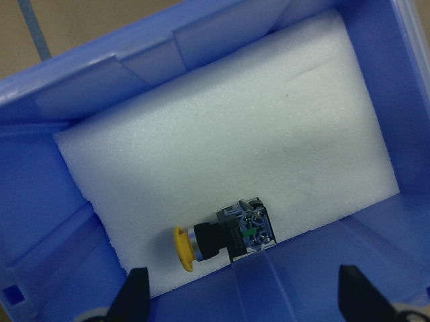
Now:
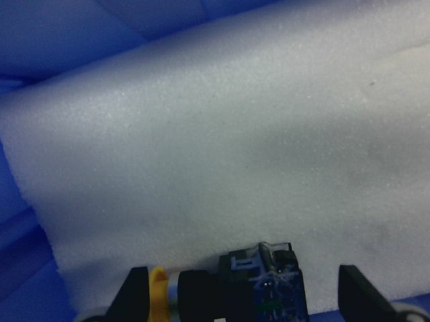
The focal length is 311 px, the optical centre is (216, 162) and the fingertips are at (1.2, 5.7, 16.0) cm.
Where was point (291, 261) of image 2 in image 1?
[259, 204]
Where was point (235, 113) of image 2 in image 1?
[212, 123]
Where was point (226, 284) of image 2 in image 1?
[223, 222]
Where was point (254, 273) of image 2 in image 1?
[239, 214]
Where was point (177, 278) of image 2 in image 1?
[193, 228]
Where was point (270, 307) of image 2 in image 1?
[251, 233]
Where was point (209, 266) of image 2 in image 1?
[211, 220]
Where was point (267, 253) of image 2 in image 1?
[244, 204]
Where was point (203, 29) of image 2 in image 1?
[185, 76]
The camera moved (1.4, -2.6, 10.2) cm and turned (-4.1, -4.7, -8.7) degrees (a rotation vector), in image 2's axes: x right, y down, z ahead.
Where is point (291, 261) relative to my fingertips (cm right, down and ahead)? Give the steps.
Match in image 1: (259, 204)
Lens distortion: small
With the camera's turn undone = (259, 204) rotated by (4.1, 4.7, 8.7) degrees = (280, 190)
Disparity in y = 190 − 261 = -71 px
Pixels from centre = 190 − 162 = 28 px
Depth = (focal length × move down − pixels from centre × move ahead) / disparity = (311 × (-2.6) − 28 × 10.2) / (-71) = (-808.6 − 285.6) / (-71) = -1094.2 / (-71) = 15.4 cm
Right of the camera = (x − centre x) × depth / focal length = (291 − 216) × 15.4 / 311 = 3.7 cm
Down from the camera = (y − centre y) × depth / focal length = (261 − 162) × 15.4 / 311 = 4.9 cm
Offset = (right, down, depth) − fingertips = (3.7, 4.9, 15.4) − (1.2, 5.7, 16.0) = (2.5, -0.8, -0.6) cm
Would closing now pinch that exact spot? maybe
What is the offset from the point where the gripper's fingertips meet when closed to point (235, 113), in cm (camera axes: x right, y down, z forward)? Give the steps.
Match in image 1: (212, 123)
Lens distortion: small, but the shift is too small to rely on once the turn is undone
Depth ≈ 15.9 cm
Right of the camera = (x − centre x) × depth / focal length = (235 − 216) × 15.9 / 311 = 1.0 cm
Down from the camera = (y − centre y) × depth / focal length = (113 − 162) × 15.9 / 311 = -2.5 cm
Offset = (right, down, depth) − fingertips = (1.0, -2.5, 15.9) − (1.2, 5.7, 16.0) = (-0.2, -8.2, -0.1) cm
Would closing now pinch that exact spot? no
